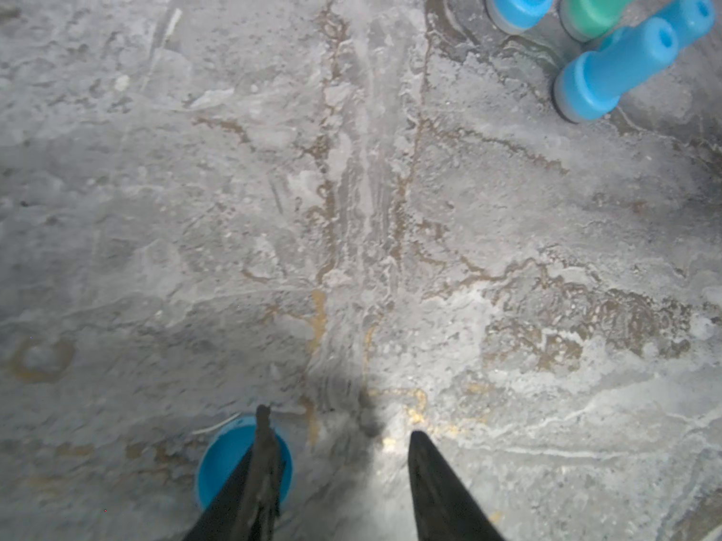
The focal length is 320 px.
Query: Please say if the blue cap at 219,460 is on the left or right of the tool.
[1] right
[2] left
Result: 2
